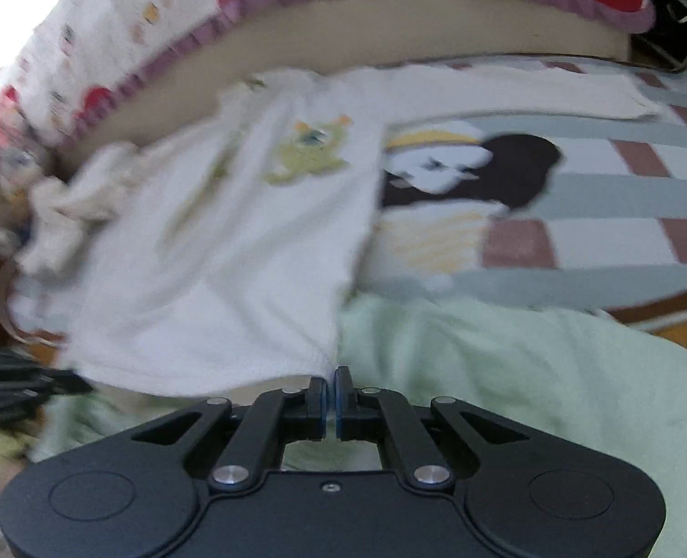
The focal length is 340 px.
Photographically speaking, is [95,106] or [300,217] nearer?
[300,217]

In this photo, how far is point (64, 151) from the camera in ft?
2.406

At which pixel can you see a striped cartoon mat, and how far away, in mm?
(609, 184), 272 mm

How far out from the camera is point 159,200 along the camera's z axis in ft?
1.658

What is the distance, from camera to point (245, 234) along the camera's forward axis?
371 mm

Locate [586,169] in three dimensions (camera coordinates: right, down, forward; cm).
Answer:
(26.6, -12.4, 29.0)

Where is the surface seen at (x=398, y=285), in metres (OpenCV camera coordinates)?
(0.045, 0.005, 0.281)

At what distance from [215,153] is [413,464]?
22.40 inches

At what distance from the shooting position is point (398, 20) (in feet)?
1.575

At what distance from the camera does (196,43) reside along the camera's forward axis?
0.521 meters

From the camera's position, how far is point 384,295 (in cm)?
27.8

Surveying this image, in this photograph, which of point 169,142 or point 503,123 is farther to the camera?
point 169,142

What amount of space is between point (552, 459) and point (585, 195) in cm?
32.2

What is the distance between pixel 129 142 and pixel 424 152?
2.597 feet

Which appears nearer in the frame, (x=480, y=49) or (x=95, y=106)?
(x=480, y=49)

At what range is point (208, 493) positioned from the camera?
0.049 metres

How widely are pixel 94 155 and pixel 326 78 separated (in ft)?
2.383

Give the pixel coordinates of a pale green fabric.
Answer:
(495, 371)

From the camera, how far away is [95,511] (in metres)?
0.036
